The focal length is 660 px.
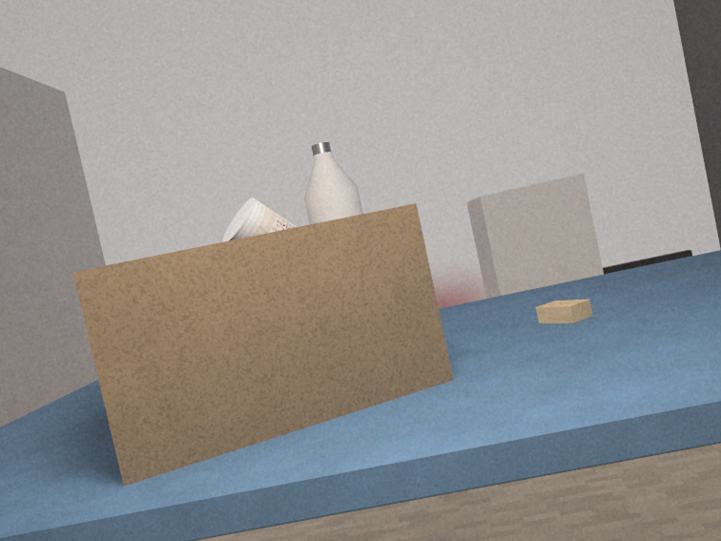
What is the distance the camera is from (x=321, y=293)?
580 millimetres

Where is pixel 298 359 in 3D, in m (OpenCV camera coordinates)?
(-0.053, 0.076, 0.570)

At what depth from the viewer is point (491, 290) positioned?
258.8cm

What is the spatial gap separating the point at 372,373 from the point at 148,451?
0.20 meters

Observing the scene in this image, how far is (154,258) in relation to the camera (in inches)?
20.81

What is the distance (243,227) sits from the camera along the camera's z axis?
2.137ft

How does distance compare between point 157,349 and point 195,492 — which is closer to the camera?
point 195,492

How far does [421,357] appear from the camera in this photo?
61.3 centimetres

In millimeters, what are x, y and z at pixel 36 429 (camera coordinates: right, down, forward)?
(-410, 202, 840)

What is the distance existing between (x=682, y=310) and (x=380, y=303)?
349 millimetres

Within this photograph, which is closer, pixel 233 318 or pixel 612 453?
pixel 612 453

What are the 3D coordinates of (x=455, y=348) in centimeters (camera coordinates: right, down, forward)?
(11.1, 9.2, 77.6)

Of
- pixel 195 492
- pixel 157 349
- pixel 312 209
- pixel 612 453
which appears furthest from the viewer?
pixel 312 209

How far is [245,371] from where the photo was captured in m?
0.55

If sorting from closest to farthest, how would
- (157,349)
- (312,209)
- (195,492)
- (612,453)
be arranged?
(612,453) → (195,492) → (157,349) → (312,209)

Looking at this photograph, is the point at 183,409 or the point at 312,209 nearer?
the point at 183,409

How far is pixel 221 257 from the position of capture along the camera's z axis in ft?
1.80

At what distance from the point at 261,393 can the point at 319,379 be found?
5.2 cm

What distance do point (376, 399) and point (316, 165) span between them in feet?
1.78

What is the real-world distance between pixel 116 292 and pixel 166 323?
0.148 ft

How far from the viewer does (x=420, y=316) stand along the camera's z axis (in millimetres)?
614

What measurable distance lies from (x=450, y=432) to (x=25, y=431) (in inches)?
24.53

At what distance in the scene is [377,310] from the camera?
0.60 meters
